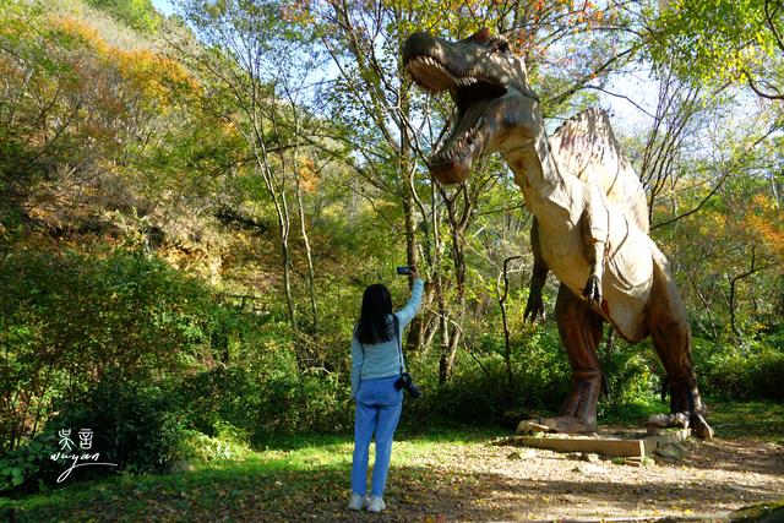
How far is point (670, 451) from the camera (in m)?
6.04
